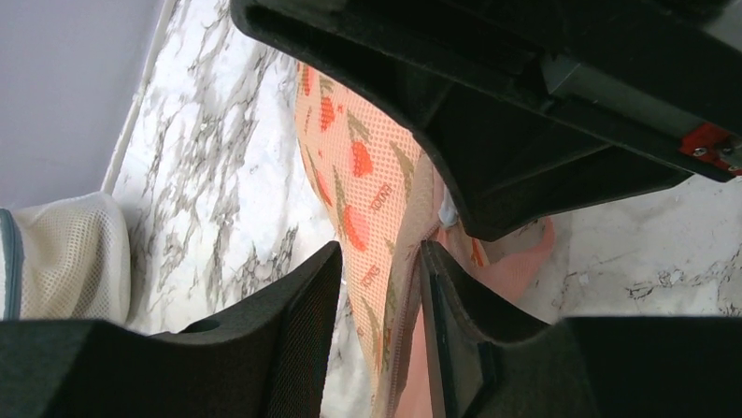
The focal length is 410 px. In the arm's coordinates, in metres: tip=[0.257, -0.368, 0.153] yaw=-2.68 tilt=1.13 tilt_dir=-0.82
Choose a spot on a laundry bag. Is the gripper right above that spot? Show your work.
Laundry bag: at (64, 240)
Where the gripper would land: (493, 257)
Gap right in the image: about -0.407 m
Gap up in the image: about 0.019 m
Image right, in the arm's axes = (cos(yaw), sin(yaw)) = (cos(-2.68), sin(-2.68)) = (-0.895, -0.445)
Image up, in the arm's axes = (-sin(yaw), cos(yaw)) = (0.445, -0.895)
Move = gap right * image right + gap up * image up = -0.407 * (-0.895, -0.445) + 0.019 * (0.445, -0.895) = (0.373, 0.164) m
Target = tip + move = (0.257, -0.368) + (0.373, 0.164) = (0.630, -0.204) m
Length of the move = sqrt(0.373^2 + 0.164^2) = 0.407 m
Lined up (within 0.02 m)? 0.407 >= 0.02, so no
